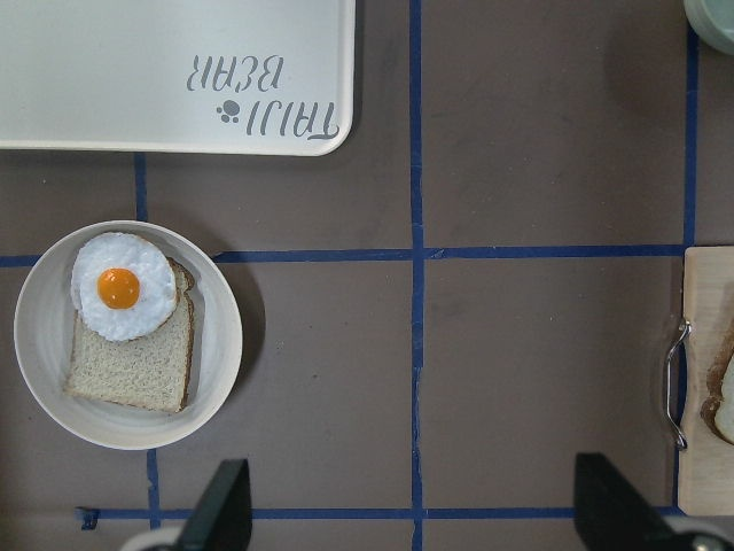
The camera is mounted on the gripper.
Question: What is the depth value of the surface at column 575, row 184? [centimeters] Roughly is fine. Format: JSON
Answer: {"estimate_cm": 46}

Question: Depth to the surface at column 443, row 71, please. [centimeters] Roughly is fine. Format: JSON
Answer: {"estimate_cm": 46}

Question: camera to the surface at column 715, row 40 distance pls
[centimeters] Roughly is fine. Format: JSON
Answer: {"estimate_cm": 43}

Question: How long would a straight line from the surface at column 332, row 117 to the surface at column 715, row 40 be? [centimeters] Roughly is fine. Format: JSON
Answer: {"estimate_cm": 32}

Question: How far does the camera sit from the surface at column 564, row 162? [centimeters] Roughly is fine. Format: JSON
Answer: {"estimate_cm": 46}

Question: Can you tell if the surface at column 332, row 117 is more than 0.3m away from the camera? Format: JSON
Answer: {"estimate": true}

